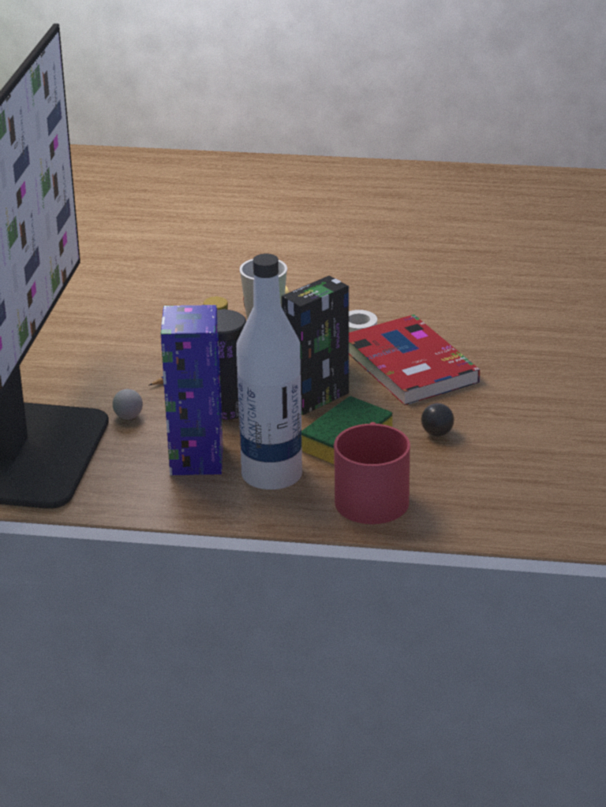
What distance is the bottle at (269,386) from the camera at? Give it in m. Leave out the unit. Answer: 2.25
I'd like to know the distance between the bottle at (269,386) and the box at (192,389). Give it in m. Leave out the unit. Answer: 0.10
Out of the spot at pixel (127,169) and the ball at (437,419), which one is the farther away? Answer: spot at pixel (127,169)
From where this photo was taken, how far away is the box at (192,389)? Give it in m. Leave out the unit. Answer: 2.29
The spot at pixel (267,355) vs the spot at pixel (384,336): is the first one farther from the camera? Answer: No.
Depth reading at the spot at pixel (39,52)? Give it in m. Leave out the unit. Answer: 2.31
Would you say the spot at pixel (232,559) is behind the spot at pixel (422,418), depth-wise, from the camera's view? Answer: No.
